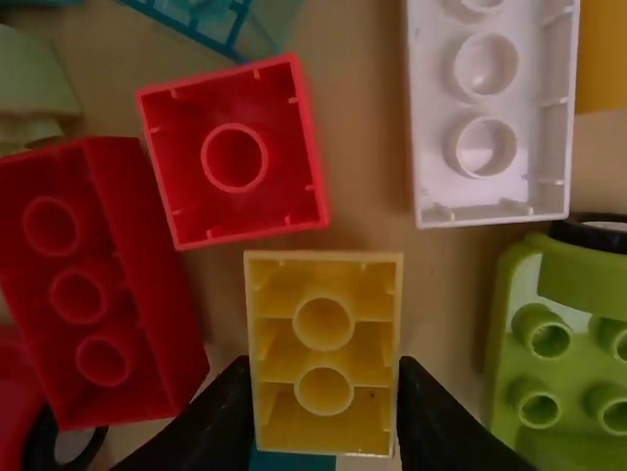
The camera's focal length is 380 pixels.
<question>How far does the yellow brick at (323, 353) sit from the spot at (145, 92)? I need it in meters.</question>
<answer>Around 0.063 m</answer>
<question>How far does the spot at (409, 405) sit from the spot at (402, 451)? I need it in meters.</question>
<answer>Around 0.017 m</answer>
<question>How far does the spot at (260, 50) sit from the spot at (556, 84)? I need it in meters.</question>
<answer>Around 0.064 m</answer>
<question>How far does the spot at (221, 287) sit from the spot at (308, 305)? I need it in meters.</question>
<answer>Around 0.032 m</answer>
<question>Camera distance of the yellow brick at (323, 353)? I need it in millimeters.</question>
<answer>Around 84 mm</answer>
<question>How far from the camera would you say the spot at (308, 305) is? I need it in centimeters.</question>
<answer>Around 8.4 cm</answer>
